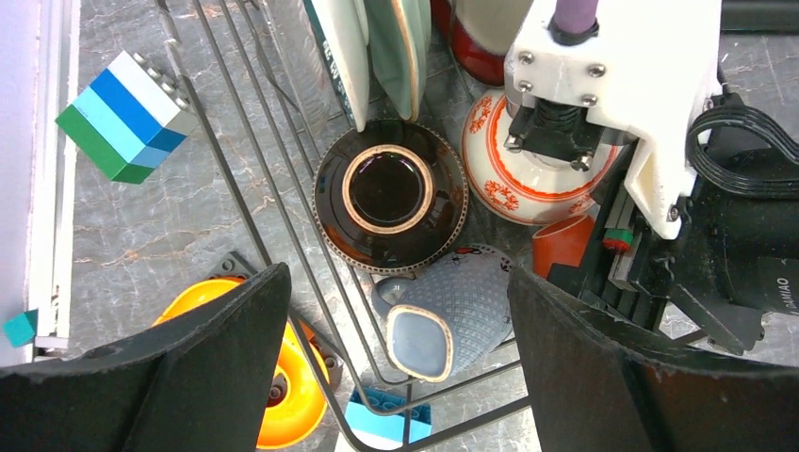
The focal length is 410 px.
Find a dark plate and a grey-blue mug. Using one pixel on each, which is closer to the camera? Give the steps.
Dark plate: at (389, 221), depth: about 24.0 cm
Grey-blue mug: at (445, 310), depth: about 21.5 cm
Depths: 21.5 < 24.0
Closer: grey-blue mug
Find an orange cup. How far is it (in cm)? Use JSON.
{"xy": [562, 239], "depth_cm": 24.8}
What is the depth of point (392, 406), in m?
0.314
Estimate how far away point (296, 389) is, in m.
0.303
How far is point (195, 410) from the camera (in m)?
0.082
